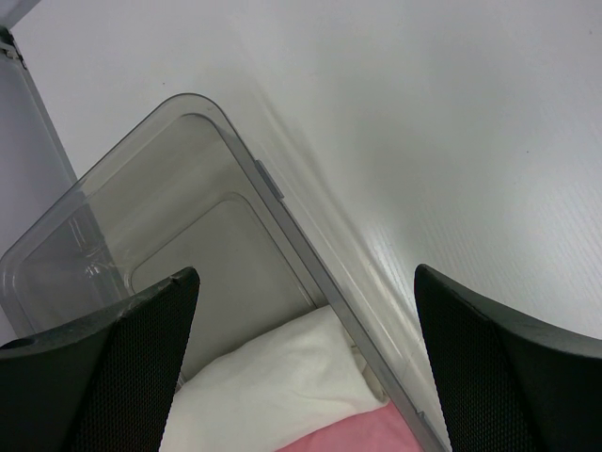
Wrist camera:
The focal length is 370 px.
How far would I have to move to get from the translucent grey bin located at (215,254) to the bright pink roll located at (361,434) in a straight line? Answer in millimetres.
Just about 224 millimetres.
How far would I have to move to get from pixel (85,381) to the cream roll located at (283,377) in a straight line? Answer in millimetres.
Just about 273 millimetres.
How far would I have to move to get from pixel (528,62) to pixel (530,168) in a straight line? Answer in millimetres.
Just about 86 millimetres.
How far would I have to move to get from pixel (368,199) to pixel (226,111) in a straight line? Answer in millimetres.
Just about 171 millimetres.
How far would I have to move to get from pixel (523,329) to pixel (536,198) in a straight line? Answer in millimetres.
Just about 268 millimetres.
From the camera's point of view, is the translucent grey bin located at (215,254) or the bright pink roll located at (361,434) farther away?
The translucent grey bin is more distant.
